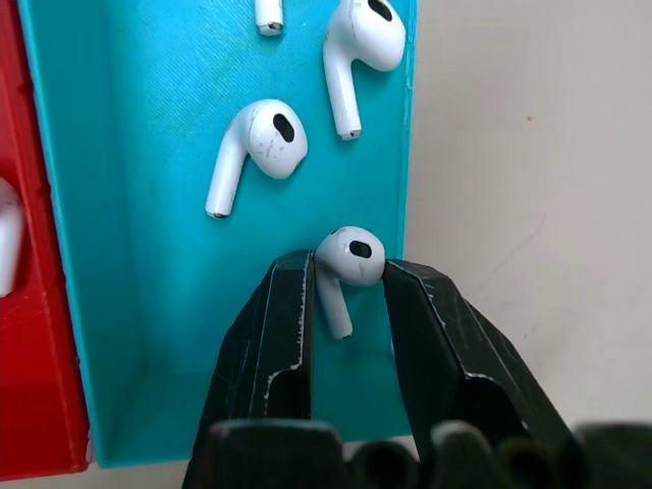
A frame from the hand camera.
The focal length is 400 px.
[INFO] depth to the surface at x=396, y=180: 0.10 meters.
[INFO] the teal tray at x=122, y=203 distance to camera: 0.09 meters.
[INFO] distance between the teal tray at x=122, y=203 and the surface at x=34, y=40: 0.04 meters.
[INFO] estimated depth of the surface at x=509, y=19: 0.10 meters.
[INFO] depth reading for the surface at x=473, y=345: 0.06 meters.
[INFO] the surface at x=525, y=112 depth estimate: 0.11 meters.
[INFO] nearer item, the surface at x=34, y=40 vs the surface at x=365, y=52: The surface at x=34, y=40.
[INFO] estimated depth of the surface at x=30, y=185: 0.07 meters.
